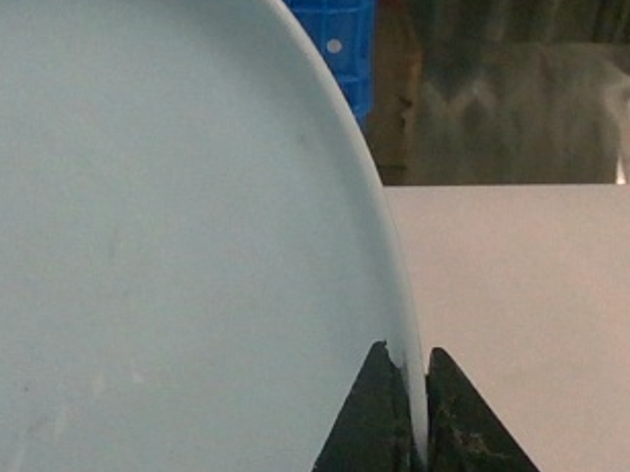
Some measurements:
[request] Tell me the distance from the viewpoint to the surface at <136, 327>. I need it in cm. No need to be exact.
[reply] Roughly 13 centimetres from the viewpoint.
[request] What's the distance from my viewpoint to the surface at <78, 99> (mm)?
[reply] The surface at <78, 99> sits about 135 millimetres away.
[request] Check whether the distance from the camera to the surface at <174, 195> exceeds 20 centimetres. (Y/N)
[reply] N
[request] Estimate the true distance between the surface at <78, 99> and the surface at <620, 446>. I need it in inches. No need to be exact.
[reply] roughly 16 inches
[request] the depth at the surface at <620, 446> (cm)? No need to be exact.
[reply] The depth is 45 centimetres.
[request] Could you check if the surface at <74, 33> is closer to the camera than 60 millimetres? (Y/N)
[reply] N
